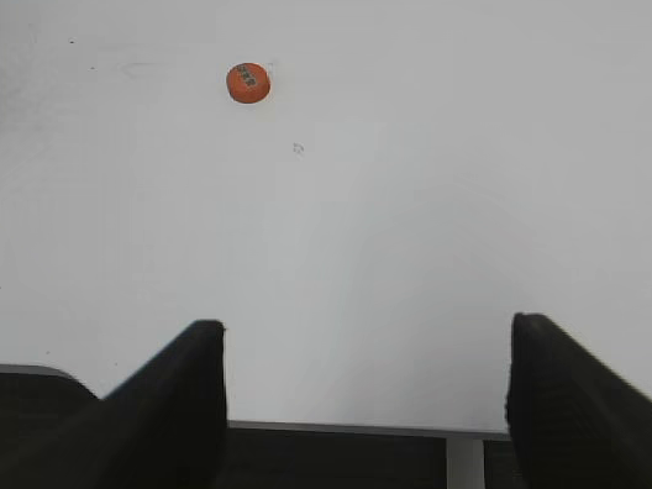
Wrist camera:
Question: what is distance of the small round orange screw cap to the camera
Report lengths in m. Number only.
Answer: 0.426

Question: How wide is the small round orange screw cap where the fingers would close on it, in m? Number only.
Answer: 0.029

